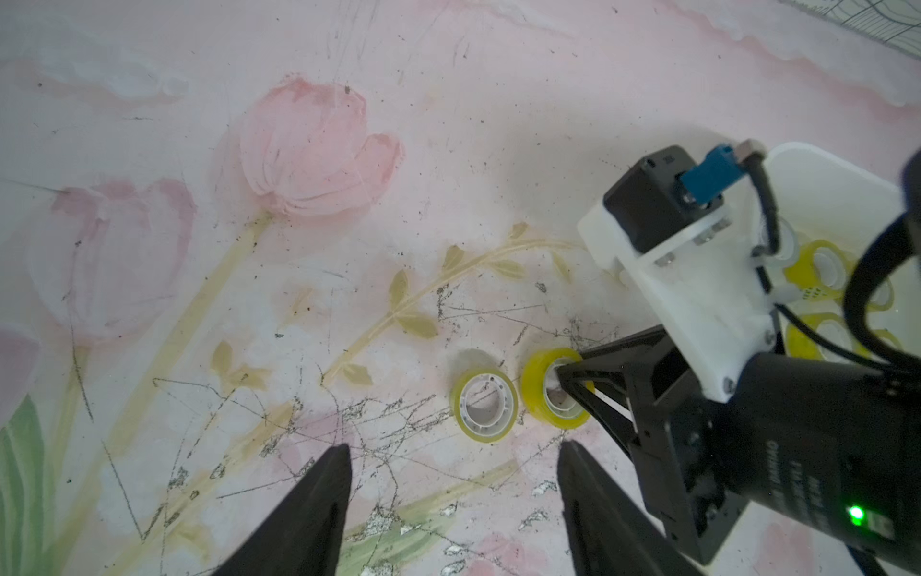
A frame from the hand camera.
How far off is the yellow roll at [561, 413] from the hand's fingertips? I need it in cm. A rough figure will do. Just the number.
14

